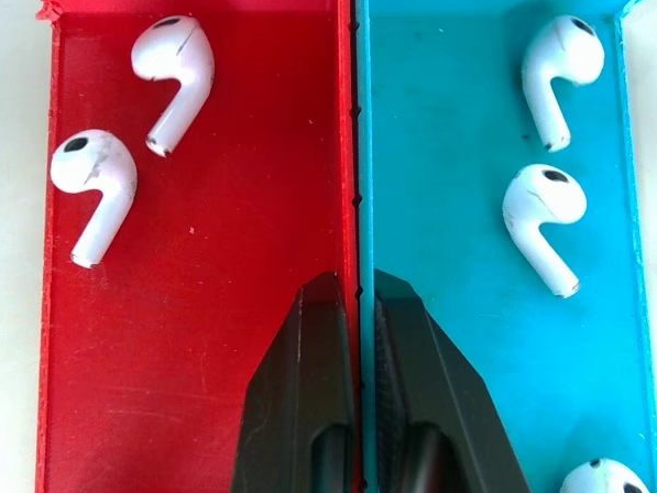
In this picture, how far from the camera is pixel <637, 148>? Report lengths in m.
0.165 m.
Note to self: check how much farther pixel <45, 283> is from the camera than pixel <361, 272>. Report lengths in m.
0.079 m behind.
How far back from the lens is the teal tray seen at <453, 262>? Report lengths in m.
That's 0.141 m.
